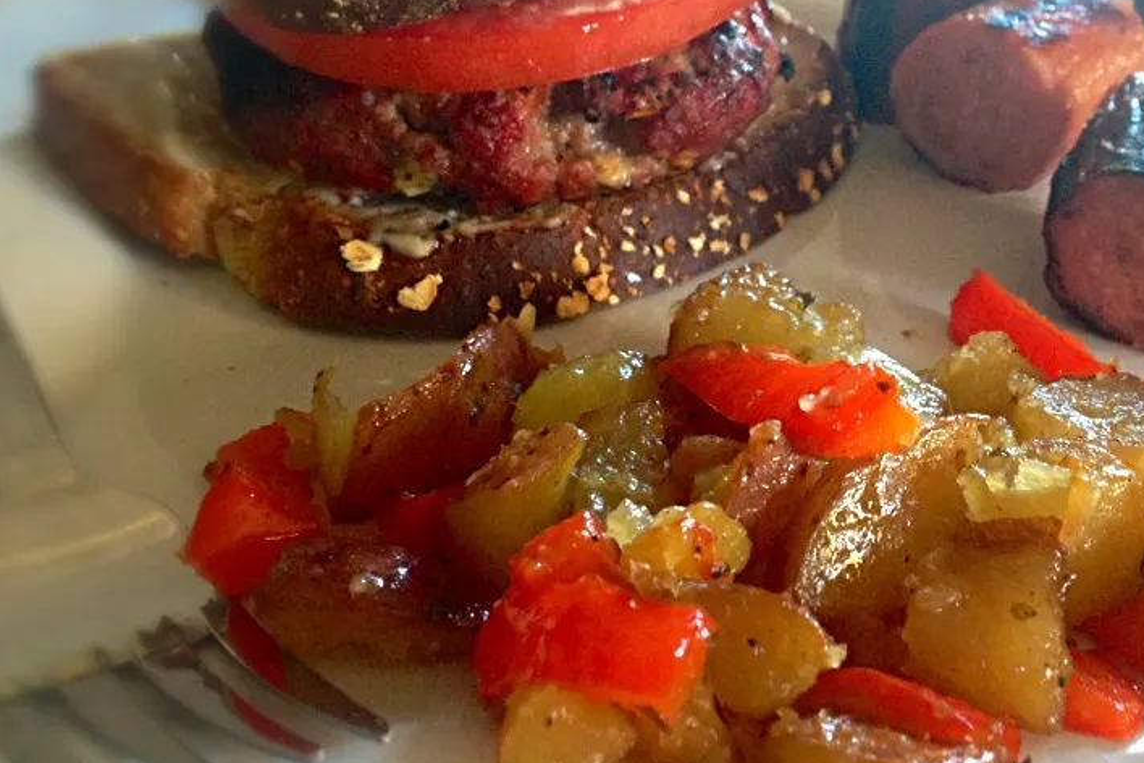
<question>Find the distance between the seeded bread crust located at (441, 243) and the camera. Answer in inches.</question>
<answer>About 10.5 inches from the camera.</answer>
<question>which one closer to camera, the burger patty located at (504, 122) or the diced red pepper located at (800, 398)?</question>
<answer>The diced red pepper, by the look of it.</answer>
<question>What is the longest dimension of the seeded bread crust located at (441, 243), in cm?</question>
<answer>I'd say 10.7 centimetres.</answer>
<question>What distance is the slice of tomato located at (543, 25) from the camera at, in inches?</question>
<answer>Close to 10.4 inches.</answer>
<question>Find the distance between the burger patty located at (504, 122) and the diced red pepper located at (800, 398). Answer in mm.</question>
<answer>Around 72 millimetres, point to point.</answer>
